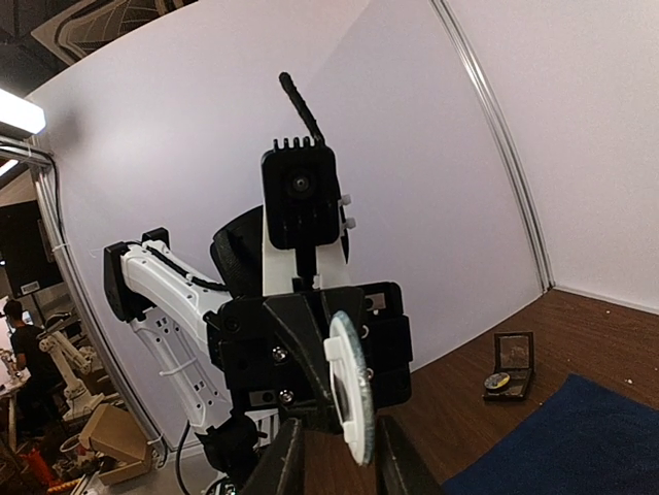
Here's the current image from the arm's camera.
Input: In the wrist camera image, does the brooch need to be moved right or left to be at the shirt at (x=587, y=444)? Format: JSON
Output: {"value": "right"}
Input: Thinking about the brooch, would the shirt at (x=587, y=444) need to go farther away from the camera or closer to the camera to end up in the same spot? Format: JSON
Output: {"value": "closer"}
